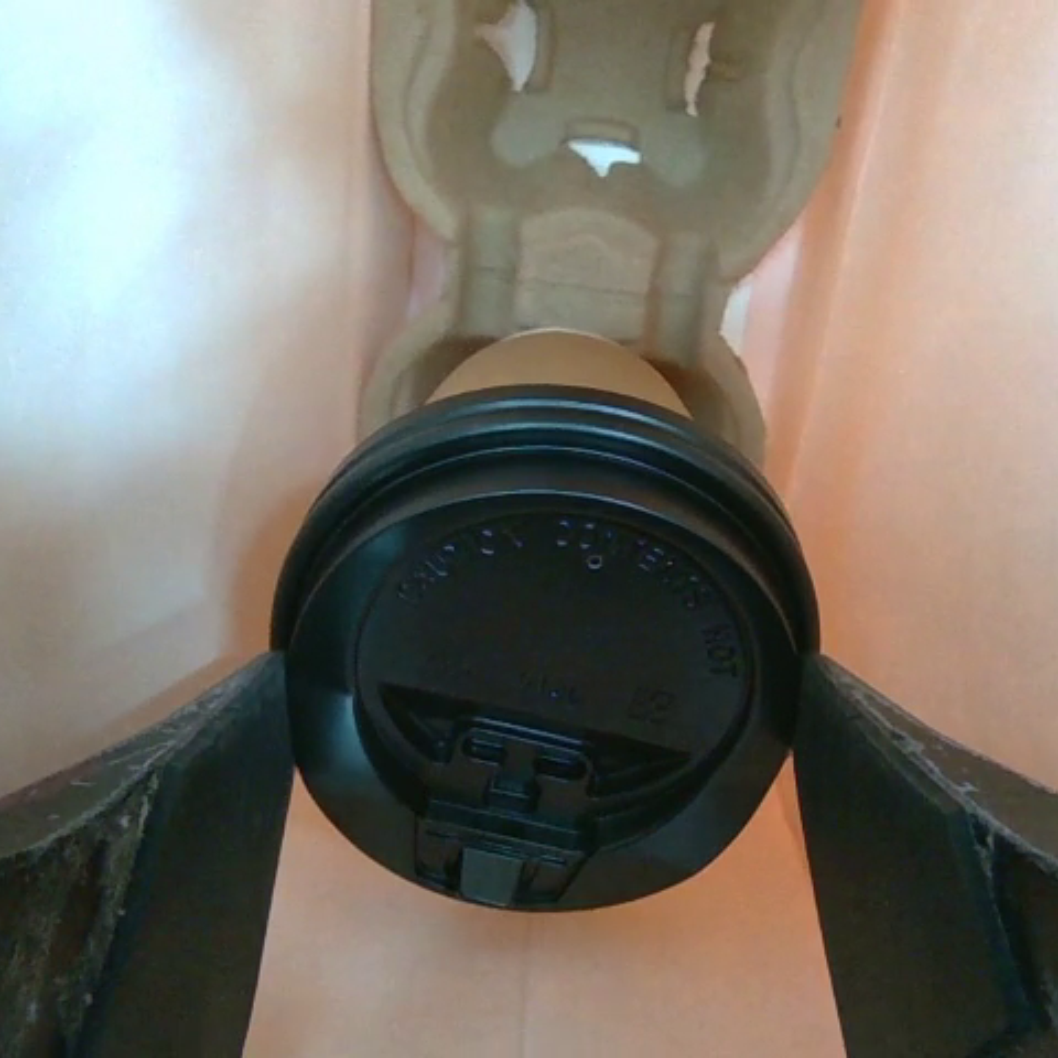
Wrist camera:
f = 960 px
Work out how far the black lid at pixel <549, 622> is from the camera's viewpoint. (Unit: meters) 0.136m
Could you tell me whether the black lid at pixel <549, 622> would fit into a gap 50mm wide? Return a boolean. false
